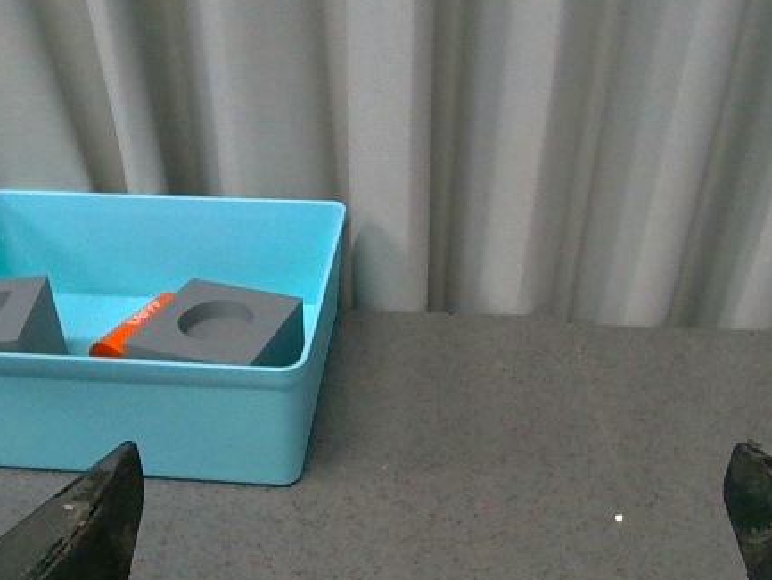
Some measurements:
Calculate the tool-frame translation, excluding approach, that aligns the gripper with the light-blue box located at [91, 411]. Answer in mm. left: 172 millimetres, down: 202 millimetres
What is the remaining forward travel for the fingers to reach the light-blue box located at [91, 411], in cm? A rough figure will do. approx. 26 centimetres
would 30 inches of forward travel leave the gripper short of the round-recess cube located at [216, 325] no
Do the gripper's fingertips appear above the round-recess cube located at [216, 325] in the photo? no
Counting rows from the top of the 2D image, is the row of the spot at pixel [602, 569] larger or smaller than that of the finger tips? larger
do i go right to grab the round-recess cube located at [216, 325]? no
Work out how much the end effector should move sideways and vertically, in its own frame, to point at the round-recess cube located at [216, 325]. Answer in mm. left: 109 millimetres, down: 191 millimetres
